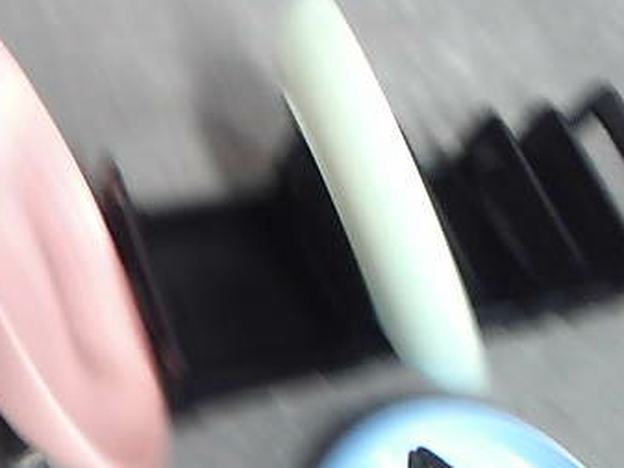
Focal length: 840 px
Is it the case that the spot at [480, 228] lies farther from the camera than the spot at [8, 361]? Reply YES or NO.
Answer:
YES.
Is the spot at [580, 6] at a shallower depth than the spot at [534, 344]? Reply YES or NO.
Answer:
NO.
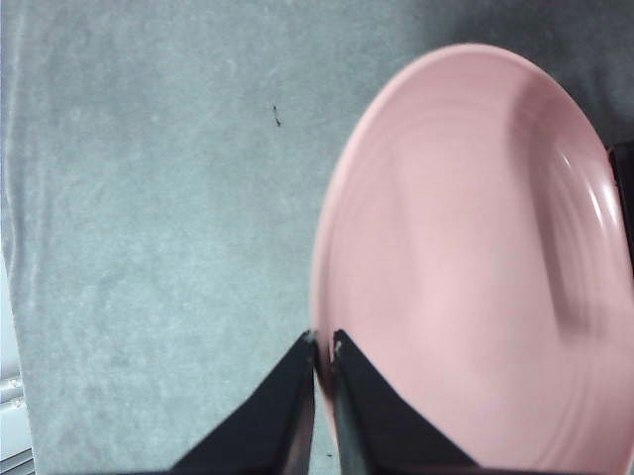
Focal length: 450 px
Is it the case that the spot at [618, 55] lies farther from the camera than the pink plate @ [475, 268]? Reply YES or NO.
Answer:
YES.
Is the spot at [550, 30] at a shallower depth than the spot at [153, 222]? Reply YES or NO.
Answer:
YES.
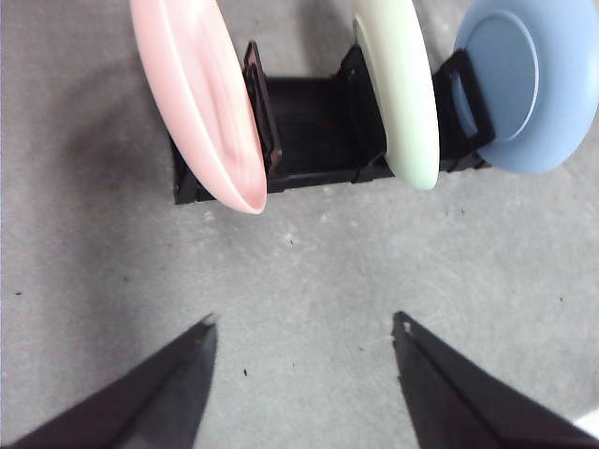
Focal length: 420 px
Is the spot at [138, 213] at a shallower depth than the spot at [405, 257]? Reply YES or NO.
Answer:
YES.
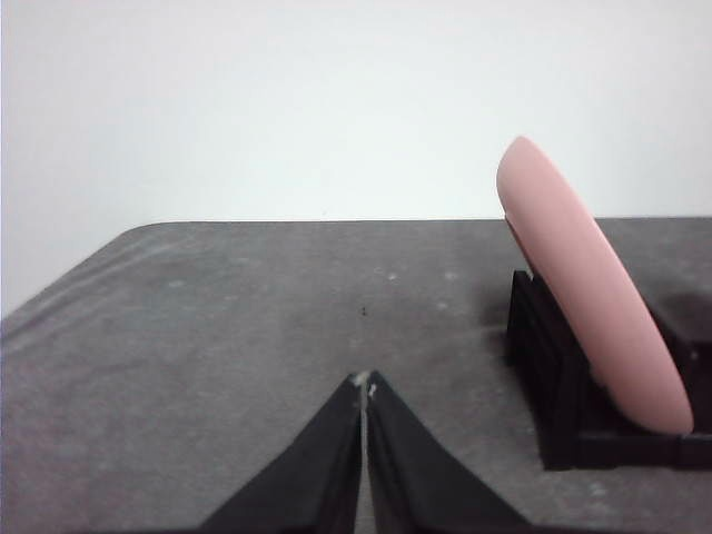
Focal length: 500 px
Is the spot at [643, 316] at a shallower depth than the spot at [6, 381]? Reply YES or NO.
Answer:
YES.
